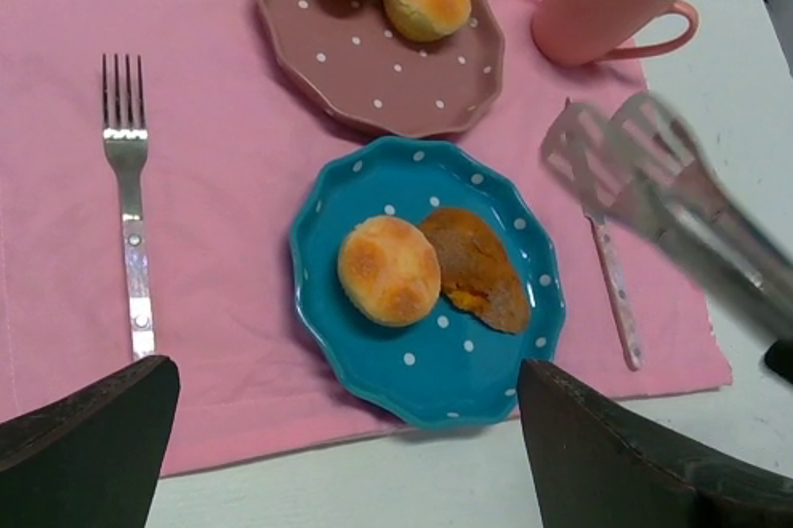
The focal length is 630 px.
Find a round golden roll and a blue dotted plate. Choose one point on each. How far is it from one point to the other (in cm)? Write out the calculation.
Round golden roll: at (388, 269), depth ≈ 36.4 cm
Blue dotted plate: at (441, 373), depth ≈ 39.9 cm
Difference across the image ≈ 7.3 cm
Depth difference = 39.9 - 36.4 = 3.5 cm
Straight-line distance = √(difference across the image² + depth difference²) = √(7.3² + 3.5²) = 8.1 cm
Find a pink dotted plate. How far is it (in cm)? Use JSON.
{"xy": [382, 82], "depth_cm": 44.9}
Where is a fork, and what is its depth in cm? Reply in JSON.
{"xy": [125, 130], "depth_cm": 36.8}
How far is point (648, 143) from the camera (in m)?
0.321
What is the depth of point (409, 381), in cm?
38.9
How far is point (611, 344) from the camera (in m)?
0.470
